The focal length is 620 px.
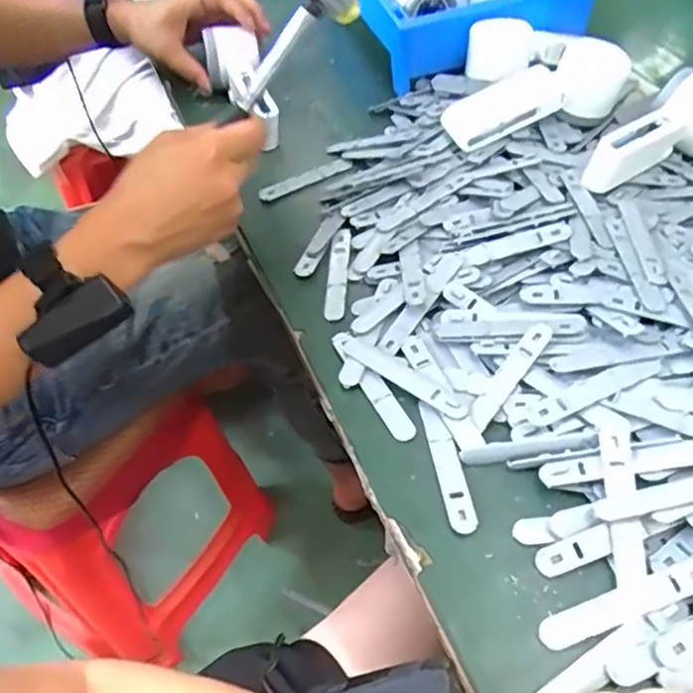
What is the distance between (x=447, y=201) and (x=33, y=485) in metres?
0.528

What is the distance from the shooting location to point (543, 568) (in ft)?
1.101

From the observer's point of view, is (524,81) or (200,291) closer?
(524,81)

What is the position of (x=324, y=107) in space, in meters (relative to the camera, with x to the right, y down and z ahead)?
(-0.024, -0.260, 0.678)

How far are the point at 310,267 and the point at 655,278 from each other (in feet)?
0.819

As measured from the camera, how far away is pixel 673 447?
347 mm

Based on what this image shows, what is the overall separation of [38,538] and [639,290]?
67.8 centimetres

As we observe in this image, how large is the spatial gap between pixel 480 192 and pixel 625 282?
0.490ft

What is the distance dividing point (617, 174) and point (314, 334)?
26.7cm

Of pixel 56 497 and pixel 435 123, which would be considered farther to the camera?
pixel 56 497

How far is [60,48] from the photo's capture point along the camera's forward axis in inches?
31.53

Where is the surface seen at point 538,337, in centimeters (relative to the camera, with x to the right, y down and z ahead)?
(12.6, -0.6, 40.7)

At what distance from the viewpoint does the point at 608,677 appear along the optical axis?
0.299 metres

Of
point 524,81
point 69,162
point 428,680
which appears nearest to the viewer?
point 428,680

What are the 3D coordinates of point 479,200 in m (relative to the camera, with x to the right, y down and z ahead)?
(0.110, -0.122, 0.519)

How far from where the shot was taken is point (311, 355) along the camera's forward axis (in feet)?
1.455

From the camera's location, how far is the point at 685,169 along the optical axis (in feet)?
1.739

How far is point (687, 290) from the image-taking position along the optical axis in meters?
0.413

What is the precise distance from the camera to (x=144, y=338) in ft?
2.038

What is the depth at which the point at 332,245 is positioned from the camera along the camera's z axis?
506mm

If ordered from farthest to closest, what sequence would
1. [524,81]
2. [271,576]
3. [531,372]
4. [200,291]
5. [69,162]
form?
[69,162]
[271,576]
[200,291]
[524,81]
[531,372]

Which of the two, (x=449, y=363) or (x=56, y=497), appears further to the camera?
(x=56, y=497)

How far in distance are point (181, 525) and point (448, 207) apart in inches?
34.50
